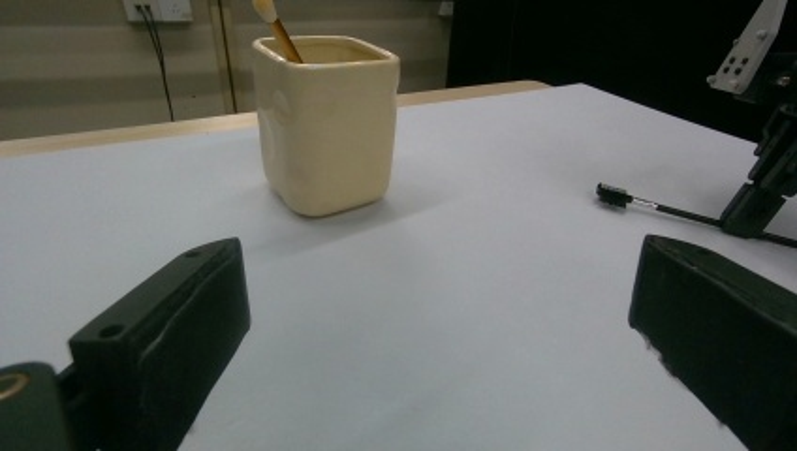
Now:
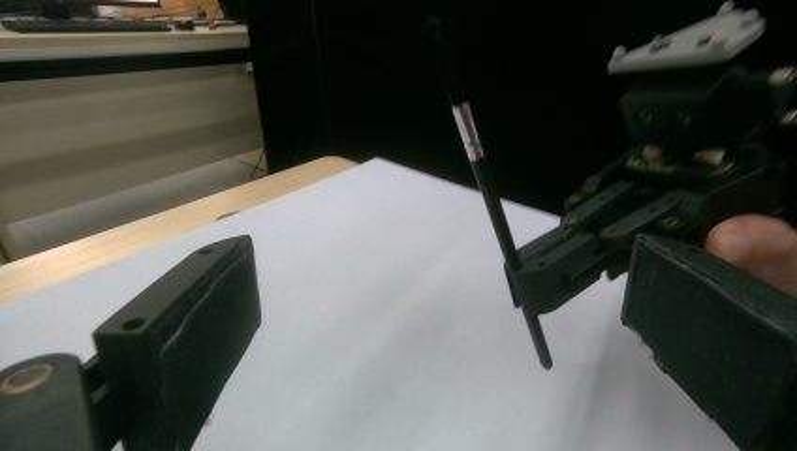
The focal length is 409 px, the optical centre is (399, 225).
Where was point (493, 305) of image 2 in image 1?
[705, 192]
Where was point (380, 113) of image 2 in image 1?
[567, 64]
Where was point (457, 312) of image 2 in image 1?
[670, 189]
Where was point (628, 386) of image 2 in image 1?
out of view
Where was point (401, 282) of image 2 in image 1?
[615, 163]
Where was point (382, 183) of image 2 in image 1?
[590, 100]
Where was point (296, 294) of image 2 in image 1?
[526, 151]
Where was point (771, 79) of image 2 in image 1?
moved
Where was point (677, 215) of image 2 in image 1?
moved
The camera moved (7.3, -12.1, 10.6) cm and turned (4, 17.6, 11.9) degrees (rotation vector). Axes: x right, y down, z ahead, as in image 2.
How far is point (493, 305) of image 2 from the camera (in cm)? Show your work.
Same point in image 1: (705, 192)
Lens distortion: small
Corrected for the turn = (705, 192) rotated by (-4, -17.6, -11.9) degrees = (533, 183)
Disparity in y = 183 - 305 = -122 px
Pixels from centre = 183 - 225 = -42 px
Depth = (focal length × move down - pixels from centre × move ahead) / disparity = (409 × (-12.1) - (-42) × 10.6) / (-122) = (-4948.9 - (-445.2)) / (-122) = -4503.7 / (-122) = 36.9 cm
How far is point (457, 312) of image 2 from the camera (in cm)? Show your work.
Same point in image 1: (670, 189)
Lens distortion: small
Corrected for the turn = (670, 189) rotated by (-4, -17.6, -11.9) degrees = (507, 185)
Disparity in y = 185 - 312 = -127 px
Pixels from centre = 185 - 225 = -40 px
Depth = (focal length × move down - pixels from centre × move ahead) / disparity = (409 × (-12.1) - (-40) × 10.6) / (-127) = (-4948.9 - (-424)) / (-127) = -4524.9 / (-127) = 35.6 cm
